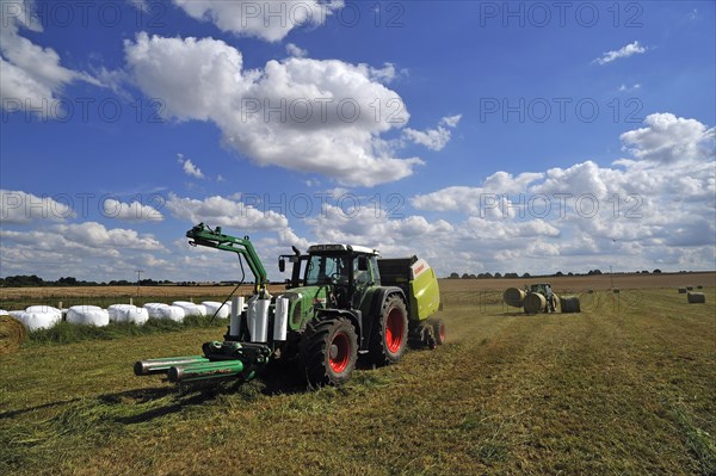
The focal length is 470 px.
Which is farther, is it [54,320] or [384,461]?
[54,320]

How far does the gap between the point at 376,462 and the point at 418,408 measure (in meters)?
1.86

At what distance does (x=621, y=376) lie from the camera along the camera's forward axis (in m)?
8.18

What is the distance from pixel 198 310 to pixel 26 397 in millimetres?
13927

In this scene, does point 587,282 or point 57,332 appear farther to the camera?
point 587,282

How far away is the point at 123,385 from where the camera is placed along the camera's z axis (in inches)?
321

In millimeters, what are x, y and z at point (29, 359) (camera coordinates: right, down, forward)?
(-8083, 2992, 11641)

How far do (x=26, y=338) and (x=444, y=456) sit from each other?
46.8 ft

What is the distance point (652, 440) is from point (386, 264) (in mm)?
7887

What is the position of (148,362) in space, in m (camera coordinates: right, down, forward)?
(-2.55, 1.51, 5.77)

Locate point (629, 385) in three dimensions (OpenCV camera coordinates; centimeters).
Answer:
(430, 235, 751)

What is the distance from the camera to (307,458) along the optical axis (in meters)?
4.68

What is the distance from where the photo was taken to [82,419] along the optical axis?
6.09m

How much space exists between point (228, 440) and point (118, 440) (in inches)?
50.0

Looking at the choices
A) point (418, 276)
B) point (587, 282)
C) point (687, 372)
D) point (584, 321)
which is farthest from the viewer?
point (587, 282)

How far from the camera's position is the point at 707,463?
4.51 m

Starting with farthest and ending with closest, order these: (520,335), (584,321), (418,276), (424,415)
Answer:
(584,321) > (520,335) > (418,276) > (424,415)

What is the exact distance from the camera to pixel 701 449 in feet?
15.9

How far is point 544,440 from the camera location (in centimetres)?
511

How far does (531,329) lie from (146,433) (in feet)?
43.5

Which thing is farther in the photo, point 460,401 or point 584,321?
point 584,321

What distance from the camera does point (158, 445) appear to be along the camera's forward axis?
202 inches

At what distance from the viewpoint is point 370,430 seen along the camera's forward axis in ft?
18.1
